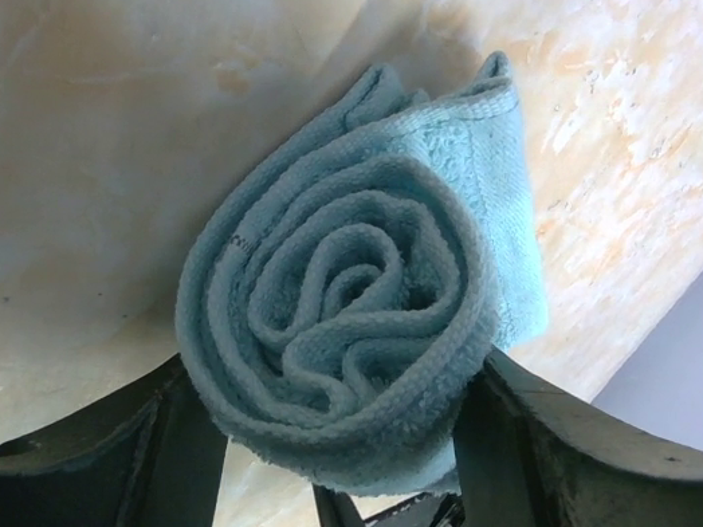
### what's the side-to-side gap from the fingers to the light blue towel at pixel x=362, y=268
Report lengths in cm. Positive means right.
+0.6

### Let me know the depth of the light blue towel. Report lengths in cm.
11.8

